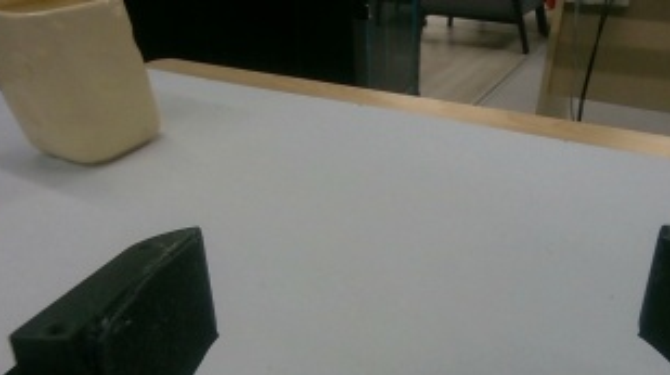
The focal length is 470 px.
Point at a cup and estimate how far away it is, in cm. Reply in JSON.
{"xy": [63, 74], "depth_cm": 32.9}
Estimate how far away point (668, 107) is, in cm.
141.3
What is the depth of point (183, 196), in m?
0.337
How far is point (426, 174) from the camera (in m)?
0.359
